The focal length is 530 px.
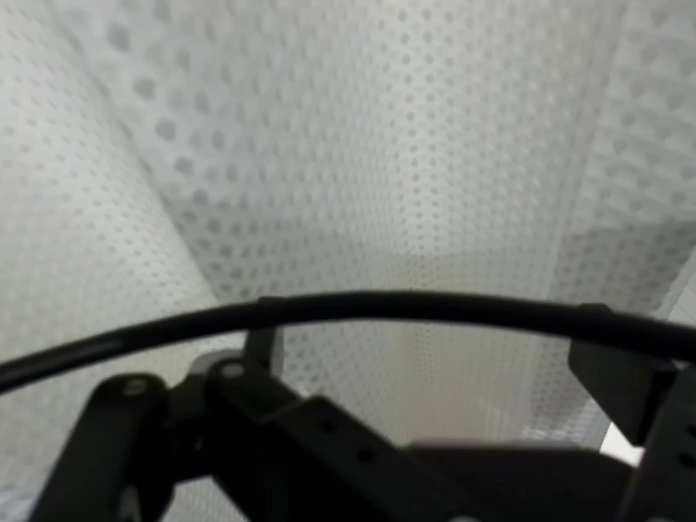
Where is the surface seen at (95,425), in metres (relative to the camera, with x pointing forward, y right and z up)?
(0.092, -0.044, -0.029)

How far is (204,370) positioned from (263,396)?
0.020m

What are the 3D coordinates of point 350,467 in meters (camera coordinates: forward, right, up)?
(0.080, 0.000, -0.031)

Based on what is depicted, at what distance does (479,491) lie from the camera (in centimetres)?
8.4

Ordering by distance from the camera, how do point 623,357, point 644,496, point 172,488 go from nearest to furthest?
point 644,496 → point 172,488 → point 623,357

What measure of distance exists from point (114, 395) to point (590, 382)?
0.124m

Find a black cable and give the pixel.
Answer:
[418, 304]

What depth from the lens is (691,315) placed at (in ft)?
4.382

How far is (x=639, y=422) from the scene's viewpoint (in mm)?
130

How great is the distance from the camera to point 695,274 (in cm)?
124.7

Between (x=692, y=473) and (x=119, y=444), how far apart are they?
0.296 feet

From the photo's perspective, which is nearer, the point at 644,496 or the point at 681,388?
the point at 644,496

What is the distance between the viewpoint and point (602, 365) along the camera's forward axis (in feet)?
0.478

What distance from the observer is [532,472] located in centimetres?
8.9

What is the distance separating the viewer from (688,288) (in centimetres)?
130.3

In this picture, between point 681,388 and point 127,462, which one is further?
point 681,388

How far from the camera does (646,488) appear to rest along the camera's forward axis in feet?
0.249
